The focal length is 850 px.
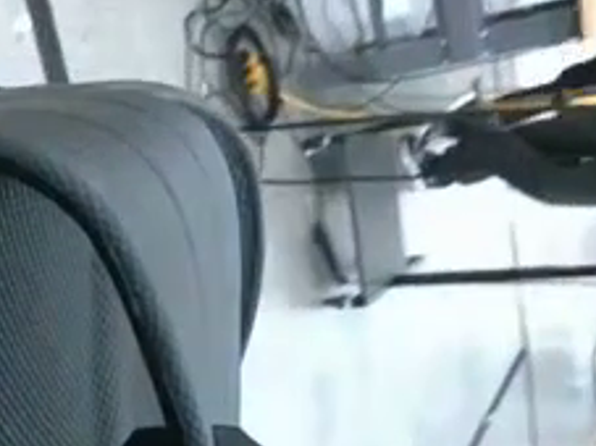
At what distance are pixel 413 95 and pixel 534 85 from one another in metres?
0.317

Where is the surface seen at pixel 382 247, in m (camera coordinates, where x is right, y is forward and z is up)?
(0.245, 2.795, -0.084)

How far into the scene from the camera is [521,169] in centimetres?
266.3

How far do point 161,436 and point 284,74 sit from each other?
97.87 inches

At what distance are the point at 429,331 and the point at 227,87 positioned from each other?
1697mm

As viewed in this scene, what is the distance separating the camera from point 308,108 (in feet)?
8.412

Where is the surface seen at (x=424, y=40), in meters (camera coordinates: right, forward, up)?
(0.318, 2.500, 0.486)

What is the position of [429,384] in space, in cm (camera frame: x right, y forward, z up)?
(50.9, 357.1, -65.6)

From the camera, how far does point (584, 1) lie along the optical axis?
2256 mm

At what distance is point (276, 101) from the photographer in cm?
244.9

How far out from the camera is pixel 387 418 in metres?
3.158

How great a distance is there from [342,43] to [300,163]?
0.360 m

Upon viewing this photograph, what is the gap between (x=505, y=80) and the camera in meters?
2.587

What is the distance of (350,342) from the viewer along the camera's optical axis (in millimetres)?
2877

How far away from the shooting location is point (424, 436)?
137.19 inches

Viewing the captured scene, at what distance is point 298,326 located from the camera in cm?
255.3
